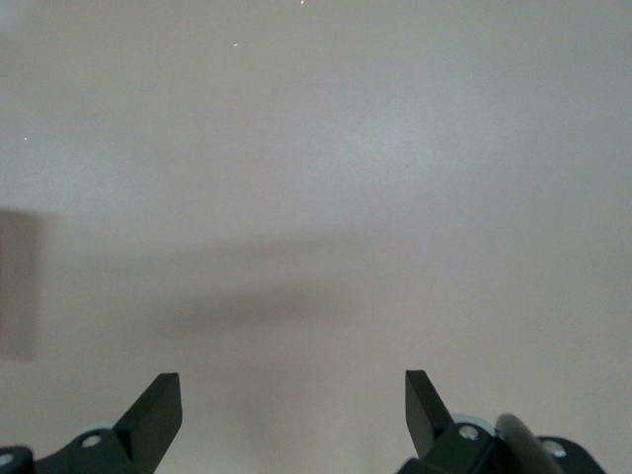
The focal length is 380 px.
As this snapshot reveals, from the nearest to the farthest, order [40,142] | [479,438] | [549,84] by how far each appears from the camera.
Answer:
[479,438], [549,84], [40,142]

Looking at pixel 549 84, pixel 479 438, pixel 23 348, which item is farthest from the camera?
pixel 23 348

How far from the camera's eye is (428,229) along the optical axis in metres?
0.58

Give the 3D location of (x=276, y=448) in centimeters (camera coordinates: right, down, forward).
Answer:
(-7.2, 35.5, 64.1)

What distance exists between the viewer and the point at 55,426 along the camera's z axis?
656mm

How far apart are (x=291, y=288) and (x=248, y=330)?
100mm

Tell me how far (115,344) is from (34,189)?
0.923 ft

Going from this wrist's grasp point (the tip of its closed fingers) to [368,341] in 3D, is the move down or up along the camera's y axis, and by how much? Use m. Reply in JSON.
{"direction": "down", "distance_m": 0.104}

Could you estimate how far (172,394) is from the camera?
0.14 m

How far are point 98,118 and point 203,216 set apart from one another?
0.728 feet

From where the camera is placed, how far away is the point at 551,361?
59.8cm

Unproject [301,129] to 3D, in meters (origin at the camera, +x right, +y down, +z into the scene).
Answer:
(-0.025, -0.163, 0.572)

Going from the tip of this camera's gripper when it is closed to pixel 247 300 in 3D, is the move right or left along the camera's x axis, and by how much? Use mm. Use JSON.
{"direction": "left", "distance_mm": 103}

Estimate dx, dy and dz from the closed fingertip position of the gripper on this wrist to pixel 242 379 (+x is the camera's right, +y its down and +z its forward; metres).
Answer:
(-0.115, 0.173, 0.464)

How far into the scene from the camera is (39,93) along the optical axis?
585mm

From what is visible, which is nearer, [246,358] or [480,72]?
[480,72]

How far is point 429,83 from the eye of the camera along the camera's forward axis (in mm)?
554

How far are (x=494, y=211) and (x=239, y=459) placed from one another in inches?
22.92

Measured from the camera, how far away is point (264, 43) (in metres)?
0.56

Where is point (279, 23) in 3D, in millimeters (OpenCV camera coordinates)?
(-56, -314, 553)

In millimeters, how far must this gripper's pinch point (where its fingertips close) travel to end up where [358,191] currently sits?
442

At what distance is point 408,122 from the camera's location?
563 millimetres

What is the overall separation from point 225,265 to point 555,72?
565mm

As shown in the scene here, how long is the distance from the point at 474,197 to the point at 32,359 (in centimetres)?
77.1

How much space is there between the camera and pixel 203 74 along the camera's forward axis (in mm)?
569

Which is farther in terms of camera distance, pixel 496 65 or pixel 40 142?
pixel 40 142
